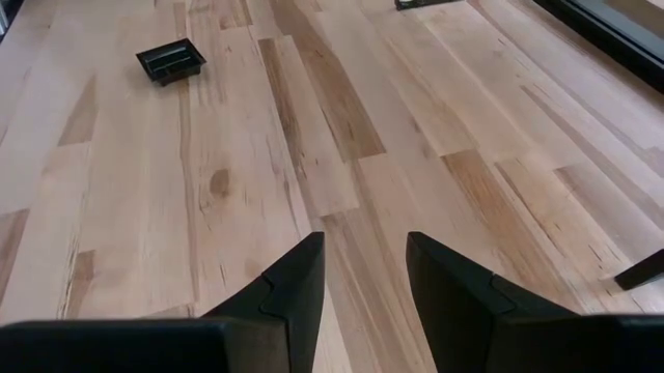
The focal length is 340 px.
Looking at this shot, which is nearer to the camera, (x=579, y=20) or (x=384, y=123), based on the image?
(x=384, y=123)

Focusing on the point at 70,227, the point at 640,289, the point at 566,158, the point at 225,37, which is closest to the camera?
the point at 640,289

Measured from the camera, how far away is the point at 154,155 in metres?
0.313

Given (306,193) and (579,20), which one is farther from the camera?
(579,20)

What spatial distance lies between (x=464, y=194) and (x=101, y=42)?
0.477 meters

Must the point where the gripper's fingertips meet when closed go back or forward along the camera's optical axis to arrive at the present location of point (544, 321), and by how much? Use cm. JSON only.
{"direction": "back", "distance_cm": 6.4}

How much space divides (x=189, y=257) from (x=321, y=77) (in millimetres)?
240

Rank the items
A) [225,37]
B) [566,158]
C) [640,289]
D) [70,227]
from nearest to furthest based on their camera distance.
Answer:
[640,289]
[70,227]
[566,158]
[225,37]

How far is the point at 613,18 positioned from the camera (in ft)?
1.414

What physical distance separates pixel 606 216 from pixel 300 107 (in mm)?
292

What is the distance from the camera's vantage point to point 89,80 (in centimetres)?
38.1

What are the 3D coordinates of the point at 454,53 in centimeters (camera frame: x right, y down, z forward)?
(14.2, -16.3, 41.1)

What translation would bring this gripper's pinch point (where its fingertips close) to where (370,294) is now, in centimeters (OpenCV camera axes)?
(1.2, 5.8, 12.6)

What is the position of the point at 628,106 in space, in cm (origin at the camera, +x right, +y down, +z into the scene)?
(30.7, -8.5, 35.2)

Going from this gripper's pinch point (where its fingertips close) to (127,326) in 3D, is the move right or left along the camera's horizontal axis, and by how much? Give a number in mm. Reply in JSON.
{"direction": "left", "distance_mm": 33}

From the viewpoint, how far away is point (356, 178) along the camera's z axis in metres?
0.297

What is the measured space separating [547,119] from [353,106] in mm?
199

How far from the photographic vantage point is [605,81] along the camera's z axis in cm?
37.8

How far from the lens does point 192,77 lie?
1.259 ft

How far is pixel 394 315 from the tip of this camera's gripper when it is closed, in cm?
14.0

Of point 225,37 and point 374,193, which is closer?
point 374,193

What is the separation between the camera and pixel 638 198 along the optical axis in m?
0.283

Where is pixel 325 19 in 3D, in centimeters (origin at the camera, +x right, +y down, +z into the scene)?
(-1.9, -23.0, 46.0)

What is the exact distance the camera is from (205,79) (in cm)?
38.1

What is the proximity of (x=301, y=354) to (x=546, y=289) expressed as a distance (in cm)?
23.1

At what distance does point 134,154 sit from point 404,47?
1.073 feet

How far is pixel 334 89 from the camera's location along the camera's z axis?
0.369m
